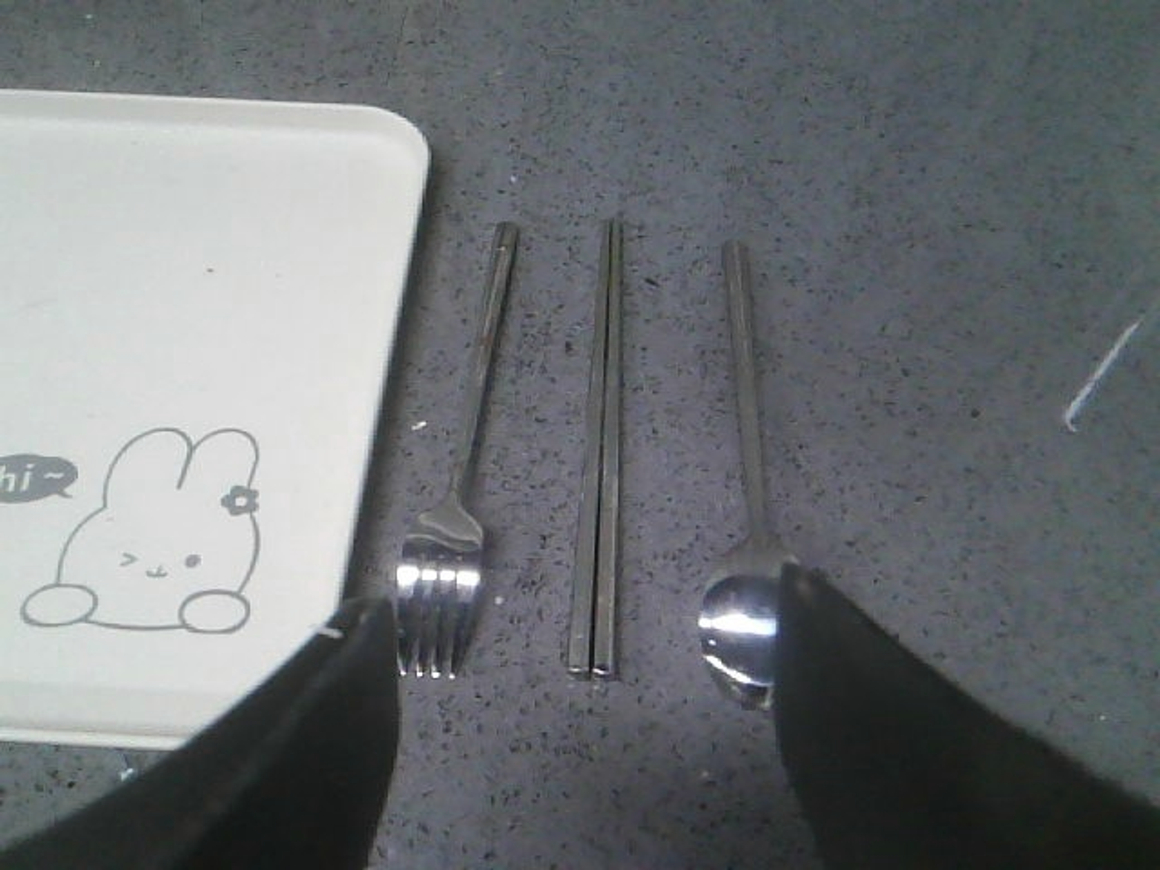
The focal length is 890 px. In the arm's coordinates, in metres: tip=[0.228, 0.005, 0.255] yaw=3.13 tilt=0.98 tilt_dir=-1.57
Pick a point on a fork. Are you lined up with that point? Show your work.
Fork: at (441, 562)
Going straight down, the gripper lands at: (615, 862)
Gap right in the picture ≈ -0.051 m
Gap up in the picture ≈ 0.083 m
Picture right, in the arm's axes = (cos(yaw), sin(yaw)) = (cos(3.13), sin(3.13)) = (-1.000, 0.012)
Picture up, in the arm's axes = (-sin(yaw), cos(yaw)) = (-0.012, -1.000)
Move = gap right * picture right + gap up * picture up = -0.051 * (-1.000, 0.012) + 0.083 * (-0.012, -1.000) = (0.050, -0.084) m
Goal = tip + move = (0.228, 0.005) + (0.050, -0.084) = (0.278, -0.079) m
Distance to move = sqrt(0.050^2 + (-0.084)^2) = 0.098 m
Lined up (within 0.02 m)? 0.098 >= 0.02, so no
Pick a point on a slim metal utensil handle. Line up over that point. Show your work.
Slim metal utensil handle: at (504, 240)
Going straight down, the gripper lands at: (615, 862)
Gap right in the picture ≈ -0.036 m
Gap up in the picture ≈ 0.224 m
Picture right, in the arm's axes = (cos(yaw), sin(yaw)) = (cos(3.13), sin(3.13)) = (-1.000, 0.012)
Picture up, in the arm's axes = (-sin(yaw), cos(yaw)) = (-0.012, -1.000)
Move = gap right * picture right + gap up * picture up = -0.036 * (-1.000, 0.012) + 0.224 * (-0.012, -1.000) = (0.033, -0.224) m
Goal = tip + move = (0.228, 0.005) + (0.033, -0.224) = (0.261, -0.219) m
Distance to move = sqrt(0.033^2 + (-0.224)^2) = 0.226 m
Lined up already (within 0.02 m)? 0.226 >= 0.02, so no
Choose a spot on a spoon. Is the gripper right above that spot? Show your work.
Spoon: at (738, 608)
Going straight down, the gripper lands at: (615, 862)
Gap right in the picture ≈ 0.040 m
Gap up in the picture ≈ 0.069 m
Picture right, in the arm's axes = (cos(yaw), sin(yaw)) = (cos(3.13), sin(3.13)) = (-1.000, 0.012)
Picture up, in the arm's axes = (-sin(yaw), cos(yaw)) = (-0.012, -1.000)
Move = gap right * picture right + gap up * picture up = 0.040 * (-1.000, 0.012) + 0.069 * (-0.012, -1.000) = (-0.041, -0.069) m
Goal = tip + move = (0.228, 0.005) + (-0.041, -0.069) = (0.187, -0.064) m
Distance to move = sqrt((-0.041)^2 + (-0.069)^2) = 0.080 m
Lined up (within 0.02 m)? 0.080 >= 0.02, so no
